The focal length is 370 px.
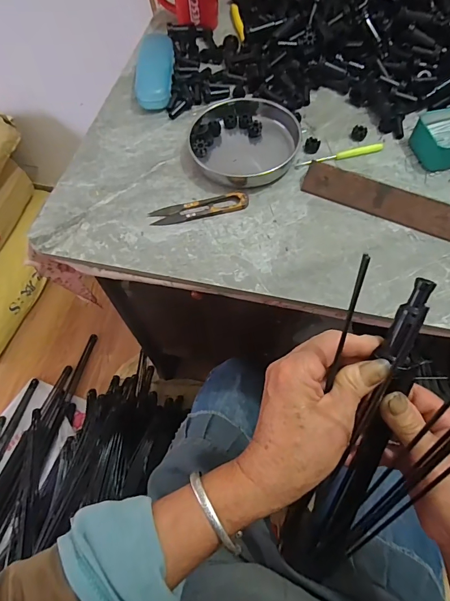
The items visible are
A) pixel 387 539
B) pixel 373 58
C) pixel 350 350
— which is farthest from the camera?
pixel 373 58

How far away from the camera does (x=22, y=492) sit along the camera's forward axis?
3.171ft

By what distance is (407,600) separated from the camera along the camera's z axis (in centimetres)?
38.1

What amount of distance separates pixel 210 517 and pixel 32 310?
47.48 inches

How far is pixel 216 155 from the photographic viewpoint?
20.27 inches

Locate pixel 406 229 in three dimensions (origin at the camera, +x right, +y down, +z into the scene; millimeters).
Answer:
(210, -82, 428)

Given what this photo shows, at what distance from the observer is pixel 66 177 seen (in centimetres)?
48.9

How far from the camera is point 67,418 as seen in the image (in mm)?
1088

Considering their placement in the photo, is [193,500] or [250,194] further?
[250,194]

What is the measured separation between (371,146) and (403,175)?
0.059 m

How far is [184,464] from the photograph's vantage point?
486 mm

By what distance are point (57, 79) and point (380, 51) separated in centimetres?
137.6

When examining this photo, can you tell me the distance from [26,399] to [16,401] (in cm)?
3.2

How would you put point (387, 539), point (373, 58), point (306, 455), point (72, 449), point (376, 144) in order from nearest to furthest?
point (306, 455)
point (387, 539)
point (376, 144)
point (373, 58)
point (72, 449)

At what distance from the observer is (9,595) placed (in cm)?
22.4

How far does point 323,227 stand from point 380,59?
30.0 centimetres

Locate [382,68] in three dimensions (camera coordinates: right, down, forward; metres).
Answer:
(0.225, -0.331, 0.531)

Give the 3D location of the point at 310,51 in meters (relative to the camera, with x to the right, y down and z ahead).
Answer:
(0.126, -0.367, 0.549)

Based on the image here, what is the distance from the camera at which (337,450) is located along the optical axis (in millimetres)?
238

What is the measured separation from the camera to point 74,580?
22.6cm

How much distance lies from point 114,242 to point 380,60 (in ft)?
1.518

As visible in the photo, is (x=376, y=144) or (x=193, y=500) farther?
(x=376, y=144)
